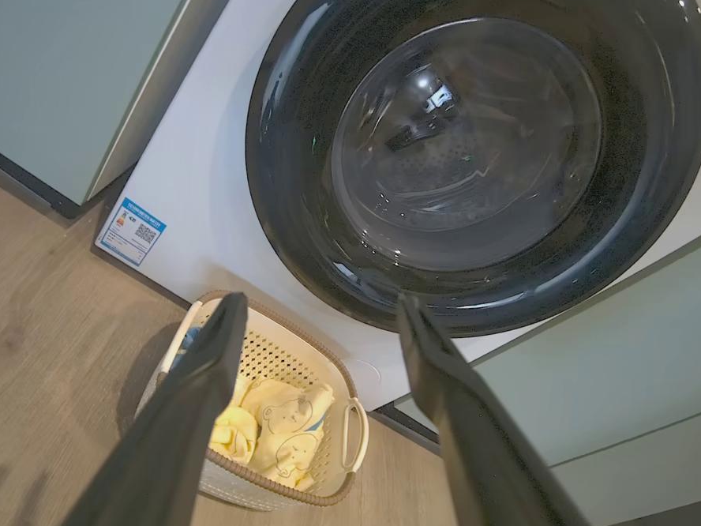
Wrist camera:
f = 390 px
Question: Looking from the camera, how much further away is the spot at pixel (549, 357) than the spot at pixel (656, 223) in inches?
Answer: 8.2 inches

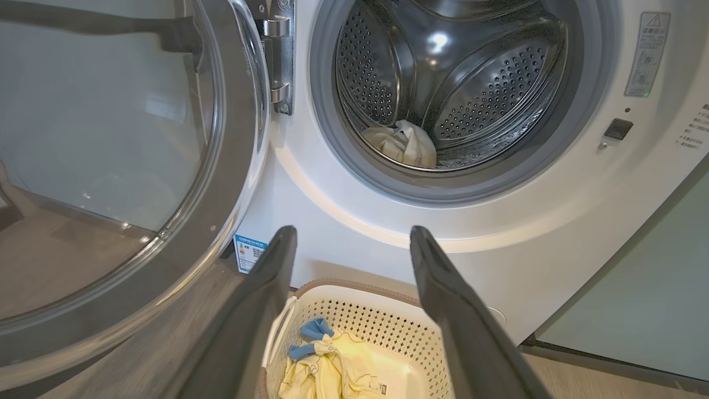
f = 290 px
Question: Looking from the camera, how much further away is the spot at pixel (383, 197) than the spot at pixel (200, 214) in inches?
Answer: 6.7 inches

